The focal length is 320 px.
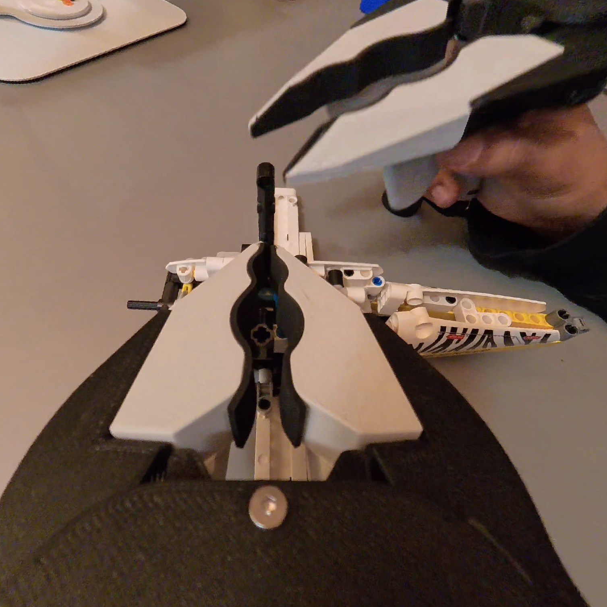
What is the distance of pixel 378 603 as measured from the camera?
0.146 ft

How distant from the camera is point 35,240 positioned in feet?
0.596

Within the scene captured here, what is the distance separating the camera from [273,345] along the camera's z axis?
12.8cm

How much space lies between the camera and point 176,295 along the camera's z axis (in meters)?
0.143

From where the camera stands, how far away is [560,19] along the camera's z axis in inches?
4.76

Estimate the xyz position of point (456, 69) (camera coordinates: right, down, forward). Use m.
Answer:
(0.054, -0.085, 0.118)

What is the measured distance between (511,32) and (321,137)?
0.095m

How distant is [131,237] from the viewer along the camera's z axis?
0.199m

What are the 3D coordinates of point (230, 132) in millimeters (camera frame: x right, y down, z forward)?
(-65, -149, 269)

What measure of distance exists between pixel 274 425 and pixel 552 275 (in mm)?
229

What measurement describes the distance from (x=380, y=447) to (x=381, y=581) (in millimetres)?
22

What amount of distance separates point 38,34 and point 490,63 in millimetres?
382

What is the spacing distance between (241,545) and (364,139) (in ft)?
0.387

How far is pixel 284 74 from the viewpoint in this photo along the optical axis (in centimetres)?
33.2

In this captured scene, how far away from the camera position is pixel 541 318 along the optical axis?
177 mm

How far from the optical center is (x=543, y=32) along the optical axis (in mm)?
128

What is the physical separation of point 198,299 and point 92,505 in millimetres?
58

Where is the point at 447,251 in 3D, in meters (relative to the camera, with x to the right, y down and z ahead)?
(0.109, -0.041, 0.261)
